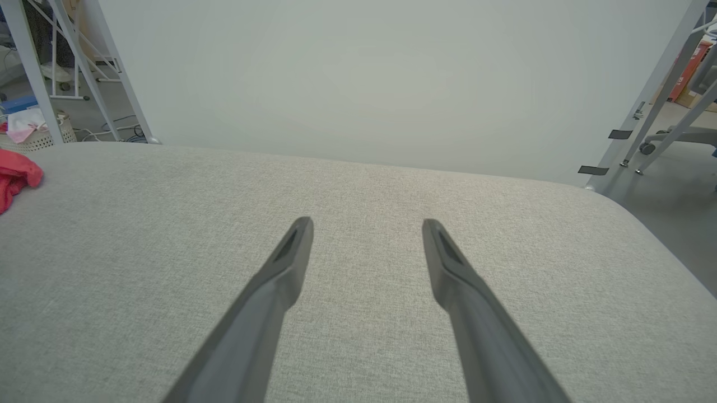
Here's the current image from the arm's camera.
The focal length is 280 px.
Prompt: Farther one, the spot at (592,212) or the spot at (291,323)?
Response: Looks like the spot at (592,212).

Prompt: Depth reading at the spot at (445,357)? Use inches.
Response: Roughly 8.1 in.

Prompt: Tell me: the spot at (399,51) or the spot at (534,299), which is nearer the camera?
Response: Looks like the spot at (534,299).

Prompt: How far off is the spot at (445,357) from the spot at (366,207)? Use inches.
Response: That's roughly 7.4 in.

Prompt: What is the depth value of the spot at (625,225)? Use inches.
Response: It's about 14.3 in away.

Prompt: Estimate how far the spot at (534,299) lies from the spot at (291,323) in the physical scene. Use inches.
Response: That's roughly 8.6 in.

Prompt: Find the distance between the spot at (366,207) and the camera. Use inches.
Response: It's roughly 13.7 in from the lens.

